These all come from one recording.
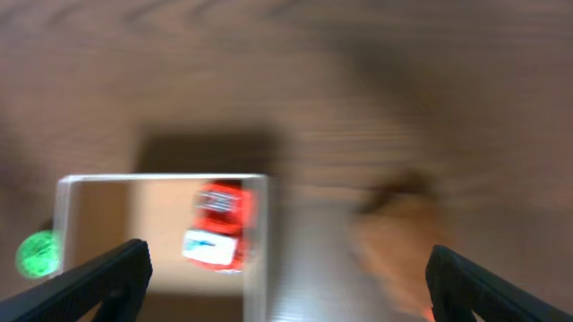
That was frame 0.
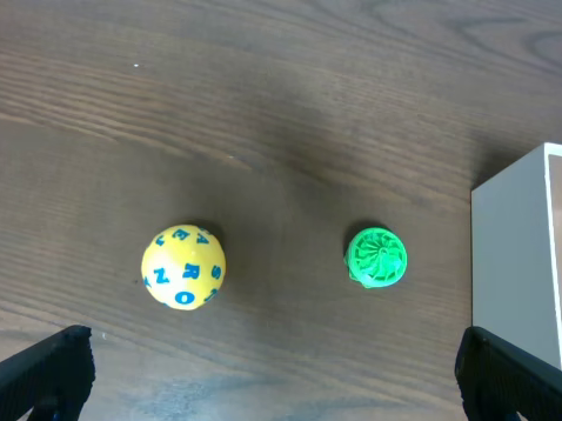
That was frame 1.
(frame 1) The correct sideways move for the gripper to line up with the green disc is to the right.
